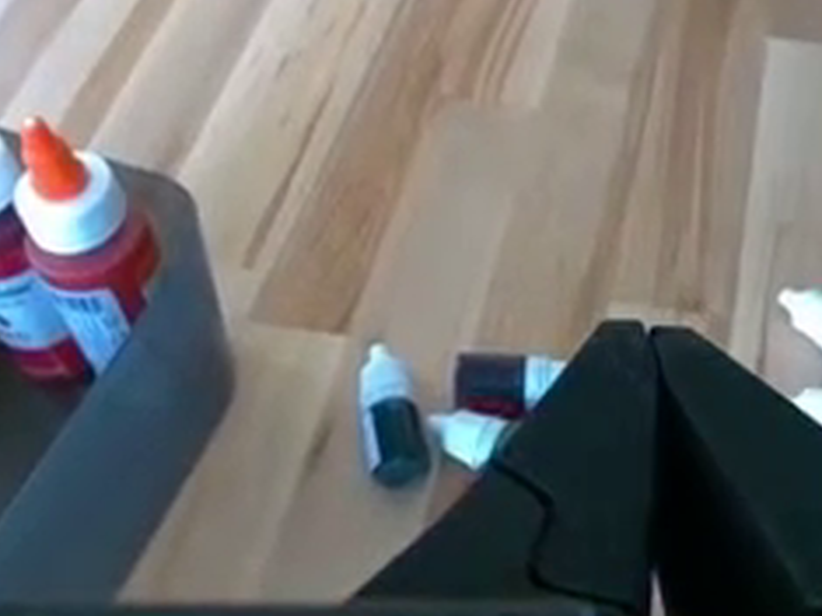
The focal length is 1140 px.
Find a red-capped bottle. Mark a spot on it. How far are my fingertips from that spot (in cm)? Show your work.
Where the fingertips would meet: pixel (665, 385), depth ≈ 11.0 cm
Red-capped bottle: pixel (99, 253), depth ≈ 32.2 cm
Ahead = object depth - fingertip depth = 32.2 - 11.0 = 21.2 cm
Right of the fingertips ≈ -14.1 cm
Down from the fingertips ≈ 0.0 cm
Total distance = √(ahead² + right² + down²) = √(21.2² + (-14.1)² + 0.0²) = 25.5 cm
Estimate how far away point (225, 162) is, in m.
0.45
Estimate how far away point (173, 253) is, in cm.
33.5
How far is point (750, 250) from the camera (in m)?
0.42
